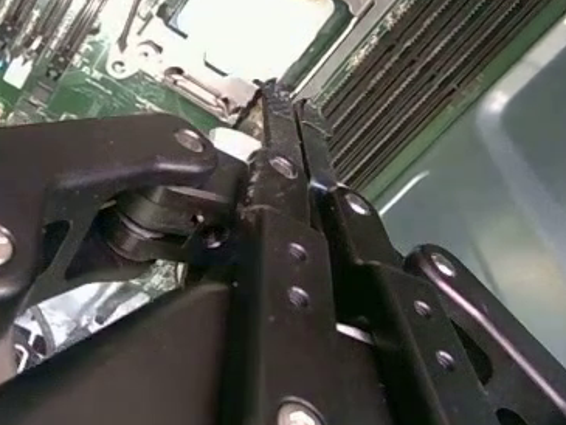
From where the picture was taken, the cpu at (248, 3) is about 0.202 m away.
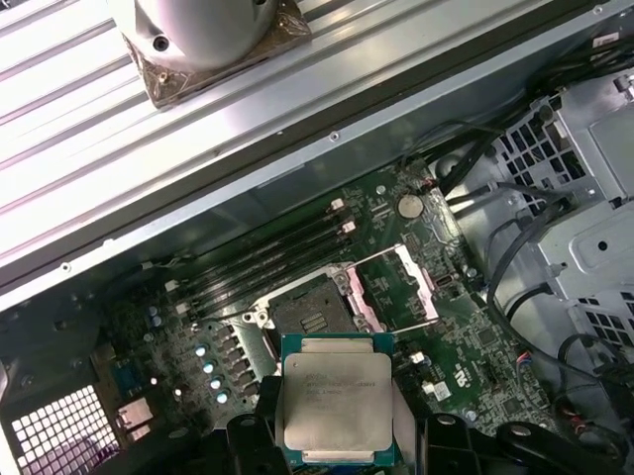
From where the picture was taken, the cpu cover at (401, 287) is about 0.323 m away.
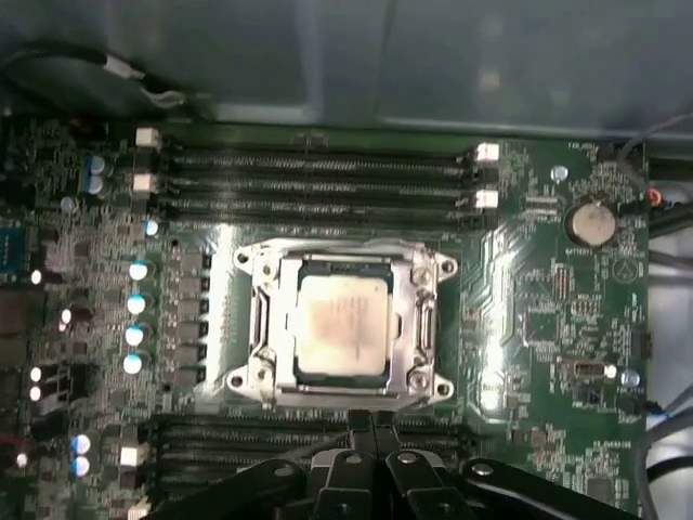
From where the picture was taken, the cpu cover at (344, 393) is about 0.192 m away.
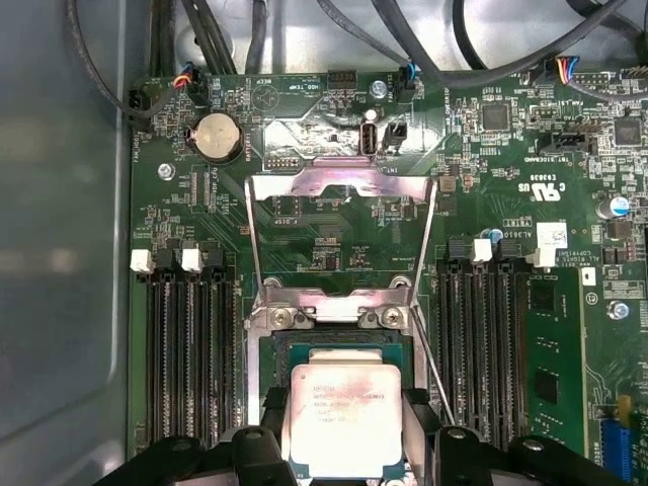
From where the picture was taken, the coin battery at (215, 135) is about 0.173 m away.
